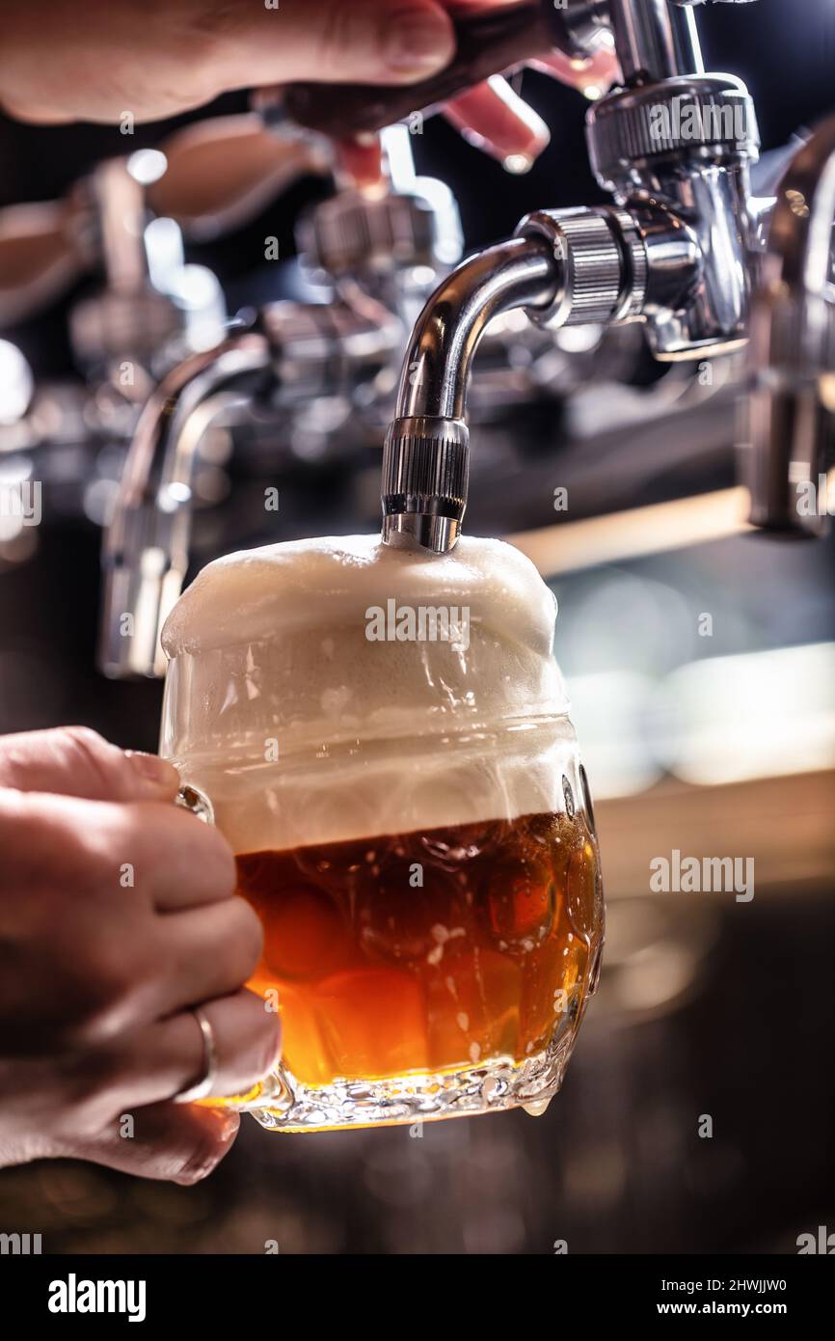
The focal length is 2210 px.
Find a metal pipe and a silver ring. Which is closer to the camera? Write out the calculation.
Metal pipe: at (164, 501), depth: about 65.3 cm
Silver ring: at (206, 1062), depth: about 47.5 cm
Comparison: 47.5 < 65.3
Closer to the camera: silver ring
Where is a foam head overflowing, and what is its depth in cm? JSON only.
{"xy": [366, 690], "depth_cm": 49.7}
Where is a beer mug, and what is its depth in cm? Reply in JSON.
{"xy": [394, 818], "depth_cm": 49.4}
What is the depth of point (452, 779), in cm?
49.6
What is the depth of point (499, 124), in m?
0.685
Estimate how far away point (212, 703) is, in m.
0.515
